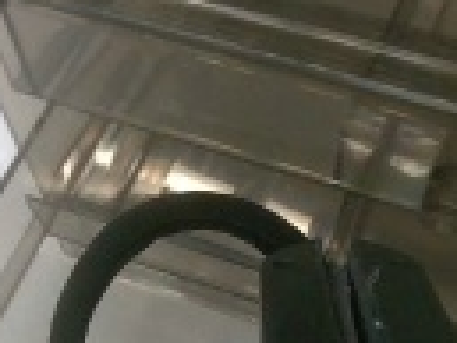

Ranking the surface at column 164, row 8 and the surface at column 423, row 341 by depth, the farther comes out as the surface at column 164, row 8.
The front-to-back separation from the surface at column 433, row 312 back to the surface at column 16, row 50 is 0.08m.
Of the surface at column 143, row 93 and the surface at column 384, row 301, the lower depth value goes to the surface at column 384, row 301.
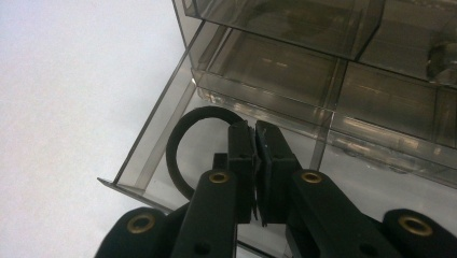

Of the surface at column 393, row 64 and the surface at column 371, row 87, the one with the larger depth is the surface at column 371, row 87.
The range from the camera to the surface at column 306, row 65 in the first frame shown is 0.14m.
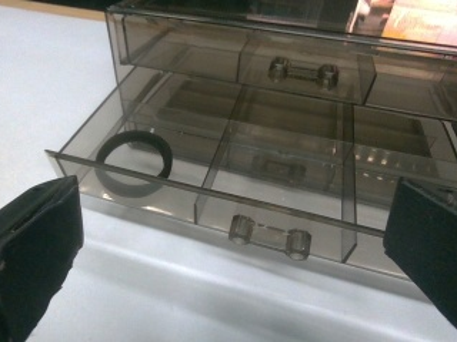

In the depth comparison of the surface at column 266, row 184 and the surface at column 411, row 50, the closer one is the surface at column 411, row 50.
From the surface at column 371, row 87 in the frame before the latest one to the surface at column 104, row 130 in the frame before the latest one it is 0.19m.
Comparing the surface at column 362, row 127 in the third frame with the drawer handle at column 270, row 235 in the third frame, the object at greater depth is the surface at column 362, row 127 in the third frame.
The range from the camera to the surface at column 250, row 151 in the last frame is 0.20m.
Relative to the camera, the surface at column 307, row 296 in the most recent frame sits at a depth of 0.17m.
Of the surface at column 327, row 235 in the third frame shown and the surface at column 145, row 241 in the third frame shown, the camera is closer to the surface at column 327, row 235 in the third frame shown.
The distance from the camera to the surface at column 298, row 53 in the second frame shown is 0.18m.
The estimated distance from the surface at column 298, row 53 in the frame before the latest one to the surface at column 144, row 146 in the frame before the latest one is 0.14m.
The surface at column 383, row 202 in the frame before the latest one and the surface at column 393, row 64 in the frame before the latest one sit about 0.09m from each other.
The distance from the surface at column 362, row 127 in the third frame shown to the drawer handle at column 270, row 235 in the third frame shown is 0.18m.
